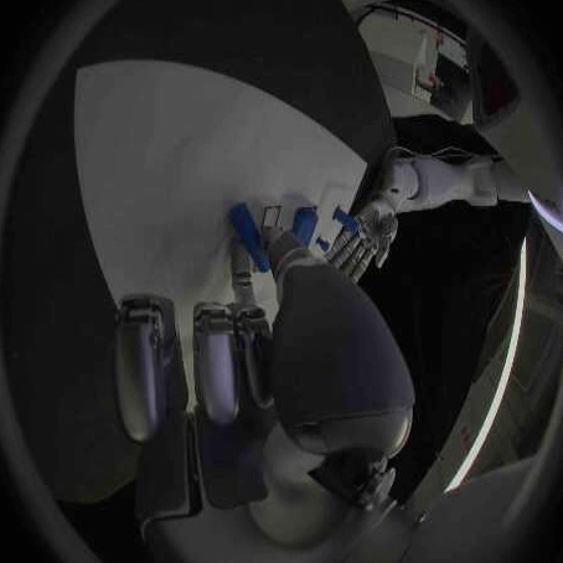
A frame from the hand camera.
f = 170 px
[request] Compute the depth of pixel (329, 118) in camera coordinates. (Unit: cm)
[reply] 16.2 centimeters
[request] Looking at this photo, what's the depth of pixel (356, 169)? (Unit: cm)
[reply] 29.5 centimeters
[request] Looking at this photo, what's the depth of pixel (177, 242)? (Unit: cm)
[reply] 11.1 centimeters
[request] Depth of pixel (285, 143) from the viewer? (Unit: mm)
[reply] 137 millimeters
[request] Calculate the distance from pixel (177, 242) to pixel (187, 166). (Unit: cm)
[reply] 4.5 centimeters
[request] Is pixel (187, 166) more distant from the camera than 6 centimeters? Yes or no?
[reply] Yes
